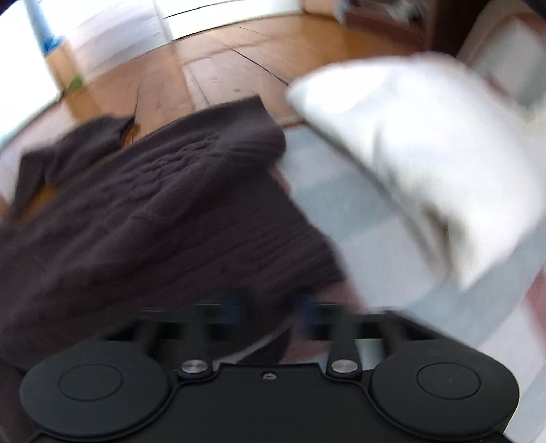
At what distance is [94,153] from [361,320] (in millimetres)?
395

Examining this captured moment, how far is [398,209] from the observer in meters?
0.18

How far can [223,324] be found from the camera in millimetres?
84

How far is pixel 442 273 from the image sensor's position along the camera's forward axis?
0.498ft

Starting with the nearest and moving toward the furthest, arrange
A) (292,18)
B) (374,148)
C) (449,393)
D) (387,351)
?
(449,393) → (387,351) → (374,148) → (292,18)

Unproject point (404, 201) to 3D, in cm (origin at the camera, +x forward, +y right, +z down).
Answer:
(17.7, 10.6, -2.8)

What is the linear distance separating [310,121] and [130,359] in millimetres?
258

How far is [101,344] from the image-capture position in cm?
5.9

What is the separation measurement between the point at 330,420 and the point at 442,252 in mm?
163

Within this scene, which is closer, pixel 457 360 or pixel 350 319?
pixel 457 360

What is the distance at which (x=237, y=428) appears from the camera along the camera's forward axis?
0.04 m

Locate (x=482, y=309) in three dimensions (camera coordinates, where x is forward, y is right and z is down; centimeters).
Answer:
(13.1, 15.5, 5.2)

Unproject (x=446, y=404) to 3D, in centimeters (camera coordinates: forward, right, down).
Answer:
(3.7, 4.0, 3.7)

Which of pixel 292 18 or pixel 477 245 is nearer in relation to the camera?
pixel 477 245

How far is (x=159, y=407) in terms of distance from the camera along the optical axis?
42mm

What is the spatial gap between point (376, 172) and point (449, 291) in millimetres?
109

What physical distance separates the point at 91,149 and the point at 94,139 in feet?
0.13

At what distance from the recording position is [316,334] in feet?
0.29

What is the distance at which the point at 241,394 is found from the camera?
4.9 centimetres

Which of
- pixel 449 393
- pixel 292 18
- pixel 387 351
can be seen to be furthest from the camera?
pixel 292 18

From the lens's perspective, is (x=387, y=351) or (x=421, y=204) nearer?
(x=387, y=351)

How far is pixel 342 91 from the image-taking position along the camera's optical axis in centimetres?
23.4

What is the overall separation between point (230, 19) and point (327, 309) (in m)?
1.39
